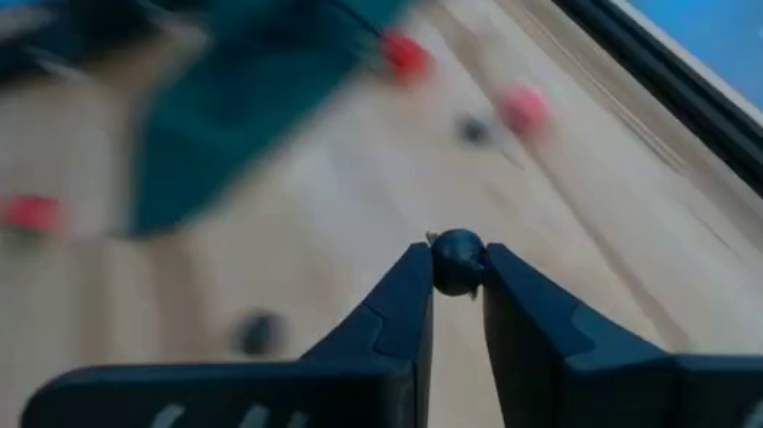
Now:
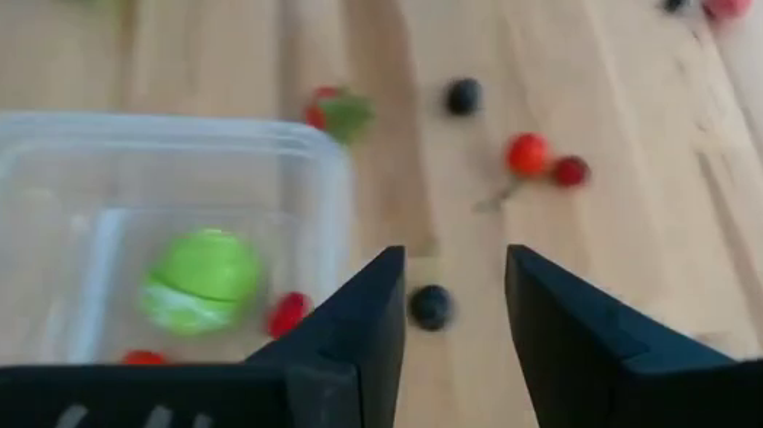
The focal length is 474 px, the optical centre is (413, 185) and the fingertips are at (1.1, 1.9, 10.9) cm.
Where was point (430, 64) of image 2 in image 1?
[229, 294]
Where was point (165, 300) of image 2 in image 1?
out of view
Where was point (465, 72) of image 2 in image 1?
[262, 298]
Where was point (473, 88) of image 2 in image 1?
[268, 323]
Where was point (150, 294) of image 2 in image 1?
out of view
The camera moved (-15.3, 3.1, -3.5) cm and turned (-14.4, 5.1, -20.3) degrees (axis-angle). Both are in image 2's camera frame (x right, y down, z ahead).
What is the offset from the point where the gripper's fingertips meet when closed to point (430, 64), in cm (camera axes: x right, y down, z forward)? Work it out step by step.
In image 1: (229, 294)
Lens distortion: small
With the camera's turn undone = (229, 294) rotated by (14.4, -5.1, 20.3) degrees = (175, 97)
Disparity in x = 175 - 430 = -255 px
Pixels from centre = 175 - 413 = -238 px
Depth = (focal length × move right - pixels from centre × move ahead) / disparity = (474 × (-15.3) - (-238) × (-3.5)) / (-255) = (-7252.2 - 833) / (-255) = -8085.2 / (-255) = 31.7 cm
Right of the camera = (x - centre x) × depth / focal length = (430 - 413) × 31.7 / 474 = 1.1 cm
Down from the camera = (y - centre y) × depth / focal length = (64 - 185) × 31.7 / 474 = -8.1 cm
Offset = (right, down, depth) - fingertips = (1.1, -8.1, 31.7) - (1.1, 1.9, 10.9) = (0.0, -10.0, 20.8) cm
Between the fingers? no
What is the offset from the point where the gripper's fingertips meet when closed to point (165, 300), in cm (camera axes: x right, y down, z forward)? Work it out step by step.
In image 1: out of view, so can't triangulate
Depth by eye ≈ 21.1 cm
Right of the camera ≈ -11.2 cm
Down from the camera ≈ 5.2 cm
Offset = (right, down, depth) - fingertips = (-11.2, 5.2, 21.1) - (1.1, 1.9, 10.9) = (-12.3, 3.3, 10.2) cm
Between the fingers? no
